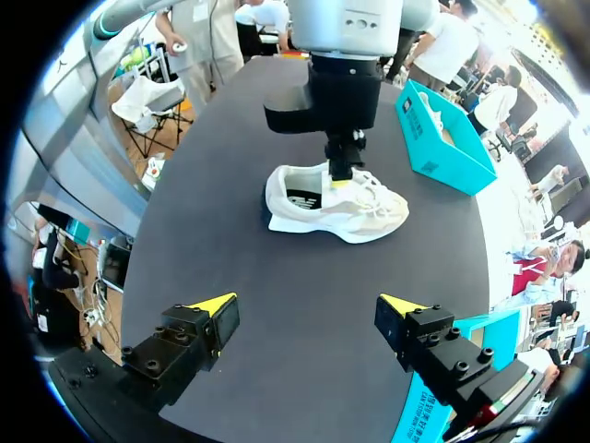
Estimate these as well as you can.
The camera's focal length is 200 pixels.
> Need to know how much deeper the point at (x=402, y=171) is than the point at (x=166, y=291). Use a full sentence.
The range offset of the point at (x=402, y=171) beyond the point at (x=166, y=291) is 19.1 centimeters.
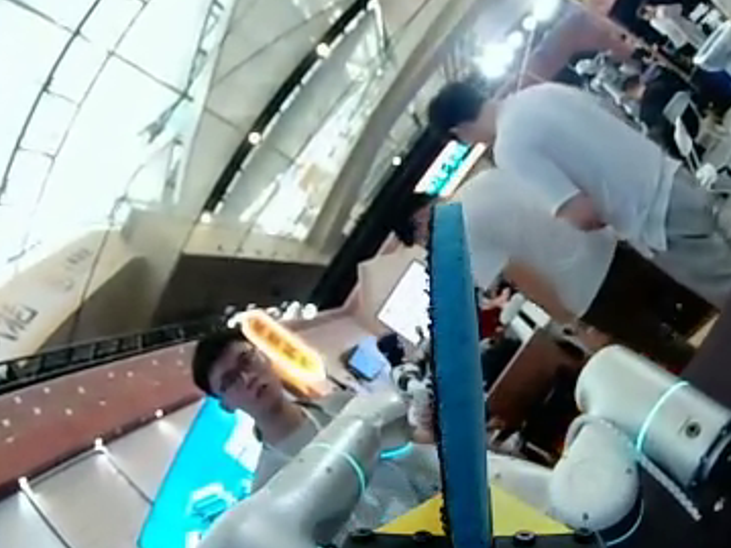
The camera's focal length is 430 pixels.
> Need to know how much deeper the point at (x=184, y=200) is than the point at (x=725, y=90). Use a full sentence.
The range offset of the point at (x=184, y=200) beyond the point at (x=725, y=90) is 200.5 centimeters.
